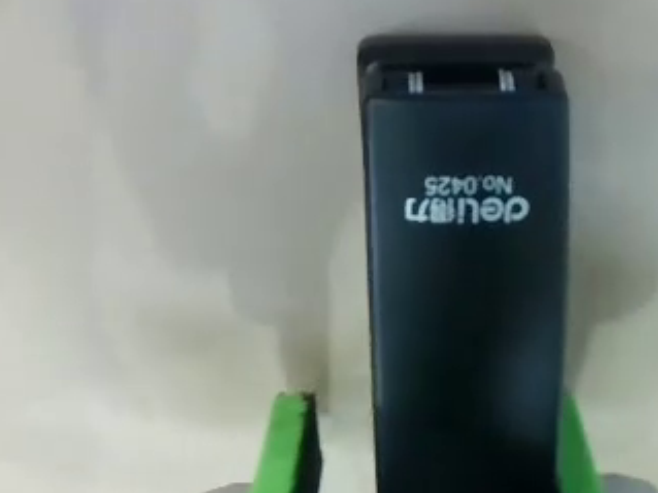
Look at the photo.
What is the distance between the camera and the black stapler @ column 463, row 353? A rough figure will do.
4 in

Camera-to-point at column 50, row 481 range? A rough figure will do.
7 in

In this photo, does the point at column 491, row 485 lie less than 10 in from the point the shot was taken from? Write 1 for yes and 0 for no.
1

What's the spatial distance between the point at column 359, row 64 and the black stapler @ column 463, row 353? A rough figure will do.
2 in

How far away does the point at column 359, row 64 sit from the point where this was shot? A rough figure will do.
5 in

